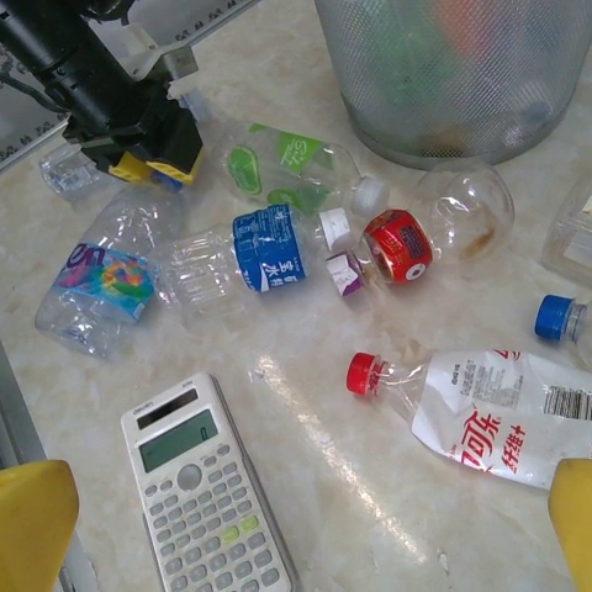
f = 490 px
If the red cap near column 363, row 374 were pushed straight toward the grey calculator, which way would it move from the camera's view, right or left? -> Left.
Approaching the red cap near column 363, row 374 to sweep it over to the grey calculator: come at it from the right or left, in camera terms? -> Right.
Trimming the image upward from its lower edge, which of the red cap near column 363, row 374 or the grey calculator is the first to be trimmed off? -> The grey calculator.
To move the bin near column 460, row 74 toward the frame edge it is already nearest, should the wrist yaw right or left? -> Left.
